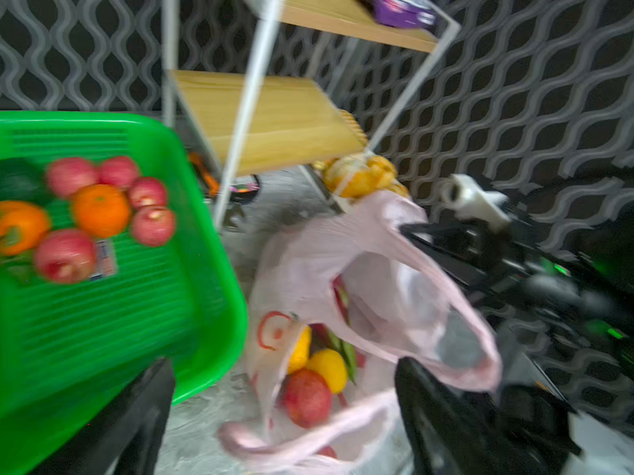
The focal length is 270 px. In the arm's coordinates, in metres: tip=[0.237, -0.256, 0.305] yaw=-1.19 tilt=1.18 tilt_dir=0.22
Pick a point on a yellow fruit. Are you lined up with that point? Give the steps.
Yellow fruit: pixel (325, 361)
Where the gripper would land if lowered vertically: (190, 430)
Offset right in the image ≈ 0.158 m
Offset up in the image ≈ 0.068 m
Image right, in the arm's axes = (cos(yaw), sin(yaw)) = (cos(-1.19), sin(-1.19)) = (0.372, -0.928)
Image up, in the arm's axes = (-sin(yaw), cos(yaw)) = (0.928, 0.372)
Move = offset right × image right + offset up × image up = 0.158 × (0.372, -0.928) + 0.068 × (0.928, 0.372) = (0.122, -0.121) m
New position = tip + move = (0.237, -0.256) + (0.122, -0.121) = (0.359, -0.377) m
Length of the move = √(0.122² + (-0.121)²) = 0.172 m
Lined up (within 0.02 m)? 0.172 ≥ 0.02, so no
